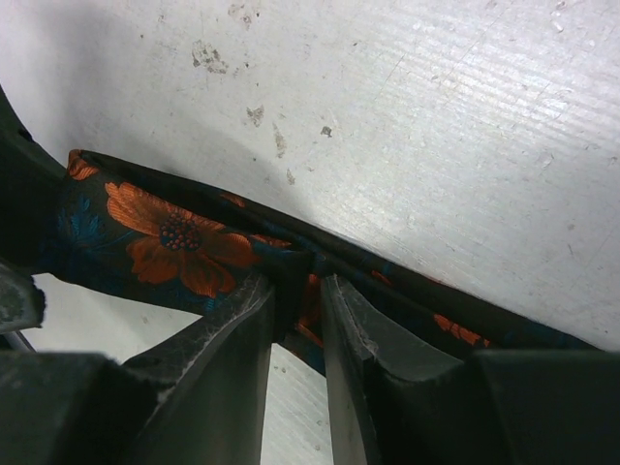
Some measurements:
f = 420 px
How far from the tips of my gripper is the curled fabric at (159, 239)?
about 2 inches
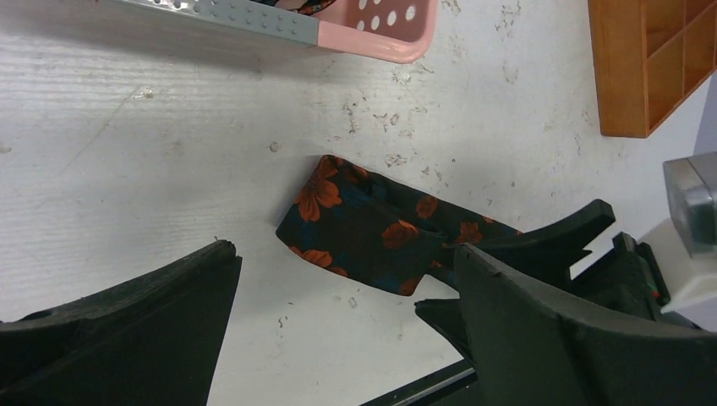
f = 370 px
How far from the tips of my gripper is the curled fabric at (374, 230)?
about 3 inches
